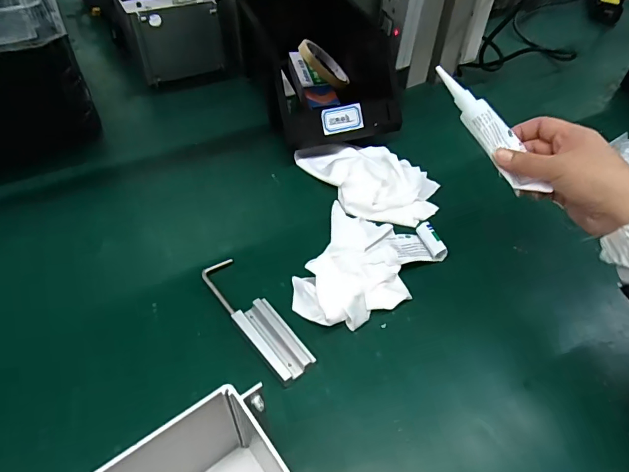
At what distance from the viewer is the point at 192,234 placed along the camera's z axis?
482 millimetres

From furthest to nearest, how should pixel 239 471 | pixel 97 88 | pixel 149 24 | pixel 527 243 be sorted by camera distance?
1. pixel 97 88
2. pixel 149 24
3. pixel 527 243
4. pixel 239 471

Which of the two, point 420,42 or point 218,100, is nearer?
point 420,42

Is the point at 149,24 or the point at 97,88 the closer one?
the point at 149,24

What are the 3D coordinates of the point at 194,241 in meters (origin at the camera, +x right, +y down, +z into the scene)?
(-0.128, 0.006, 0.476)

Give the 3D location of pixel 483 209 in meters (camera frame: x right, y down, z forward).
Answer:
(0.199, -0.031, 0.504)

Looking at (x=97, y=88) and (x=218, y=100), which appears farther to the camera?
(x=97, y=88)

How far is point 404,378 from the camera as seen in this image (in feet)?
1.235

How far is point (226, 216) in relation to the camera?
499 mm

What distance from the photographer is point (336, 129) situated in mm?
528

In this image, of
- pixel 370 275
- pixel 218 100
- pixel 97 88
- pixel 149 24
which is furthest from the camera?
pixel 97 88

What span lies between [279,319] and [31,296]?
0.228 m

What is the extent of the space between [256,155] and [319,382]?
0.989ft

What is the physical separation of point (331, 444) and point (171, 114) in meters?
0.521

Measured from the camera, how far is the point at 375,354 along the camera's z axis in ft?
1.286

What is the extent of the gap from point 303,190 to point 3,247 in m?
0.308

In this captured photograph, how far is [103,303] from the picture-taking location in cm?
42.1

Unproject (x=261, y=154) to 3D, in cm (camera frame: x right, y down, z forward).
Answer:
(-6.7, -10.4, 55.8)

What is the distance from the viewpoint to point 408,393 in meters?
0.367

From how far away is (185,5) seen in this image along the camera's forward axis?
0.599 meters

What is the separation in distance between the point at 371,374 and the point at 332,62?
0.479m

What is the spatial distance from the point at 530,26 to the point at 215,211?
0.844m

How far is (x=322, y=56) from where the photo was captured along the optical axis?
2.151ft
